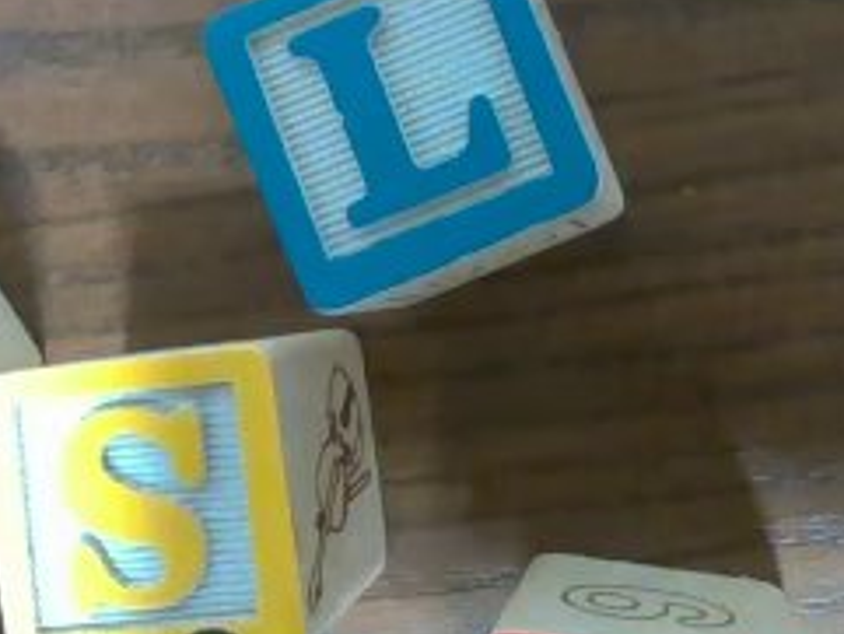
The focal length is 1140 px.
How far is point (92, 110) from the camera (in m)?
0.14
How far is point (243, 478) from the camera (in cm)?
10.7
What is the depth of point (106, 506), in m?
0.11
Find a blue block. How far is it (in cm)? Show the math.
Position in the image: (418, 134)
Endpoints: (259, 179), (562, 51)
Size in the image = sqrt((562 - 259)^2 + (179 - 51)^2) = 329 px
Actual size ≈ 3.0 cm
Distance from the camera = focal length * actual size / size in the image = 1140 * 3.0 / 329 = 10.4 cm
